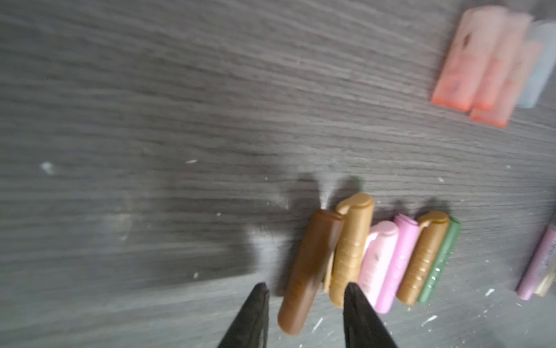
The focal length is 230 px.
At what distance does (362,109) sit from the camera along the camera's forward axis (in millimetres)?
92

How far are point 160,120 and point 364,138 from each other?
77 millimetres

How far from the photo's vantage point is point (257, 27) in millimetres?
72

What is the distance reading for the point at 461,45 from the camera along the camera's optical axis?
8.4 cm

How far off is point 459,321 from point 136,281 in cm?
25.9

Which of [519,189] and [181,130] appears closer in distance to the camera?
[181,130]

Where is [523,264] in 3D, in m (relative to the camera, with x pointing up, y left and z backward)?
(-0.082, -0.238, -0.198)

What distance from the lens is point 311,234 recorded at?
0.335 ft

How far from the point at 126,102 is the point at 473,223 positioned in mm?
202

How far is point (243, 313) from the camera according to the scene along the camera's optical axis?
0.078 metres

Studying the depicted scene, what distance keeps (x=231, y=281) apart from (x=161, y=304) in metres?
0.027

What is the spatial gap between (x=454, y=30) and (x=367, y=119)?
0.171 feet

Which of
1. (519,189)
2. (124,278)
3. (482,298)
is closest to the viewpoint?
(124,278)

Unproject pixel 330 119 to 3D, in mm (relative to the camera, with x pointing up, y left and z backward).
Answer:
(20, -22, -90)

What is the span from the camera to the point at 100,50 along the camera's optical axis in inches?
2.60

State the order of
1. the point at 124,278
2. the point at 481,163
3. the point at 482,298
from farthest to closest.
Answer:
1. the point at 482,298
2. the point at 481,163
3. the point at 124,278

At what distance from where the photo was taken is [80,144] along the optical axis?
0.240ft

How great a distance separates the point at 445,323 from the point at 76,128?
0.889 ft

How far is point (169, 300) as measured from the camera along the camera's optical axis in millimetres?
102

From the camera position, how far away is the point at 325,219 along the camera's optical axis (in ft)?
0.325

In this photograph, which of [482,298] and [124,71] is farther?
[482,298]

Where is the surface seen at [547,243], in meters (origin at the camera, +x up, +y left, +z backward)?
(-0.063, -0.258, -0.193)
